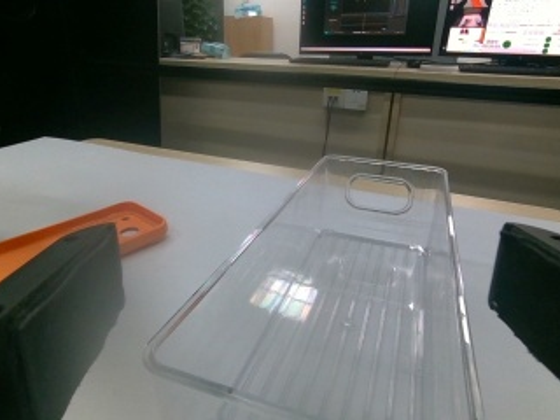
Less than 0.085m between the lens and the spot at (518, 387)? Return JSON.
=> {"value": false}
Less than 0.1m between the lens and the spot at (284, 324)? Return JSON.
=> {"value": false}
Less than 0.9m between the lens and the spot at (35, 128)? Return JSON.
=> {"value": false}
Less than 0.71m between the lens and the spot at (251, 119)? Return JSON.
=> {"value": false}
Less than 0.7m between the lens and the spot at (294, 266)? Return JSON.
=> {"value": true}
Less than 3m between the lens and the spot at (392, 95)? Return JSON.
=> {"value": true}
